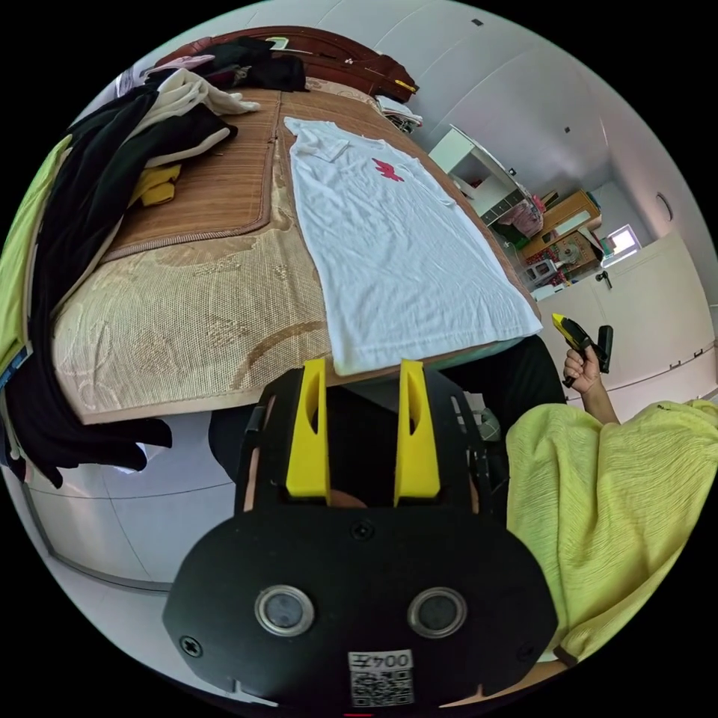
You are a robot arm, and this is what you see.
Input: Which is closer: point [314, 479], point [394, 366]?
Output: Point [314, 479]
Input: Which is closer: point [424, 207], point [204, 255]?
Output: Point [204, 255]
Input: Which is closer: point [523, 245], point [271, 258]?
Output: Point [271, 258]
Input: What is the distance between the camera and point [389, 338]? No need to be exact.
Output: 266 millimeters
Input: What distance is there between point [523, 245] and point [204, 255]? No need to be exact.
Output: 6189 millimeters
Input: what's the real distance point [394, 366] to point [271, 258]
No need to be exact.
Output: 204 millimeters
